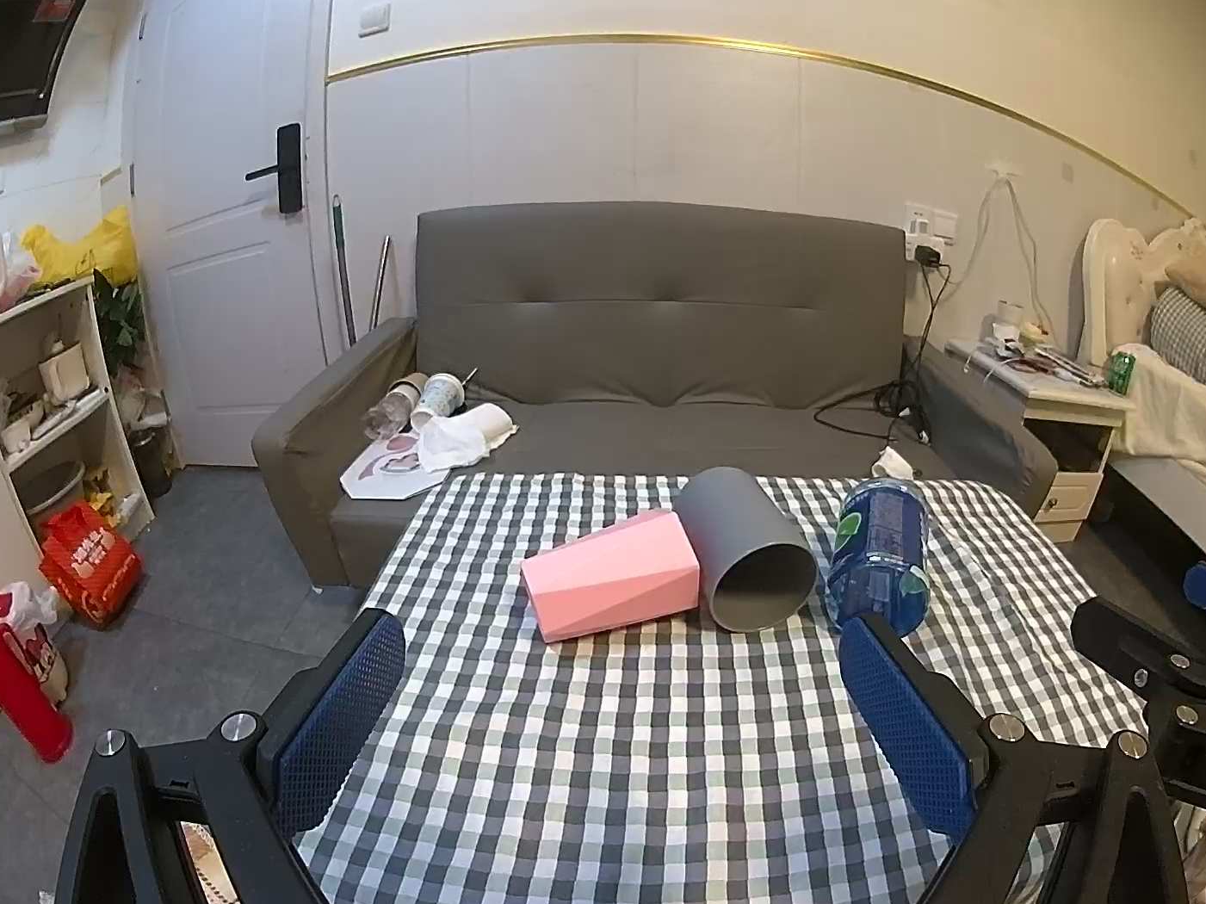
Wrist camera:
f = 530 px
[request] Pushing it toward the image centre, which direction does the blue bottle seen at column 881, row 533 go: left or right?
[reply] Left.
[request] Turned upside down by a half turn, would the image show the blue bottle seen at column 881, row 533 in its right half?
[reply] No.
